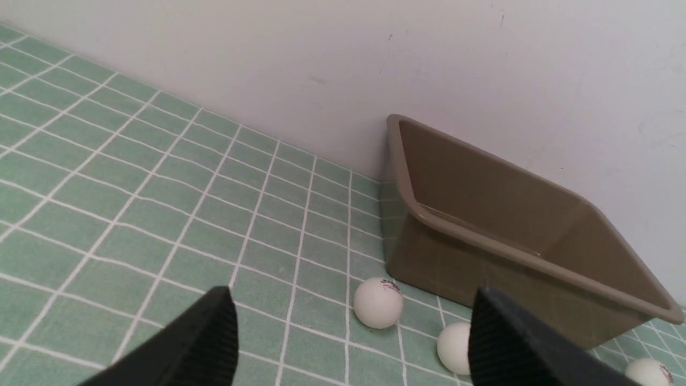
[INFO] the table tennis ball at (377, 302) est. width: 38 millimetres
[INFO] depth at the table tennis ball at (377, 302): 373 millimetres
